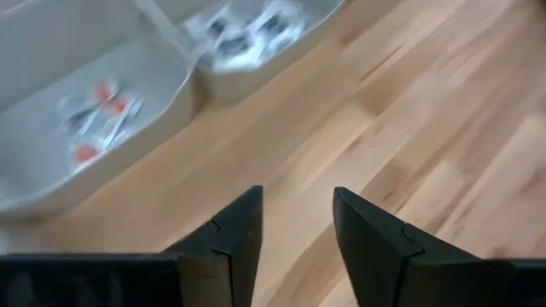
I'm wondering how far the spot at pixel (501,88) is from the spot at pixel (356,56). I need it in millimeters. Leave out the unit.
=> 201
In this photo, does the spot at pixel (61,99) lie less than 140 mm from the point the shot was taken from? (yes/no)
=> no
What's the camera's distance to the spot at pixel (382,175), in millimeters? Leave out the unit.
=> 304
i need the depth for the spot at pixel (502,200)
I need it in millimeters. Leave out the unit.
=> 313
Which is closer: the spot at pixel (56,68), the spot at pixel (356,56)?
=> spot at pixel (56,68)
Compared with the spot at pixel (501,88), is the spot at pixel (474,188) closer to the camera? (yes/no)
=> yes
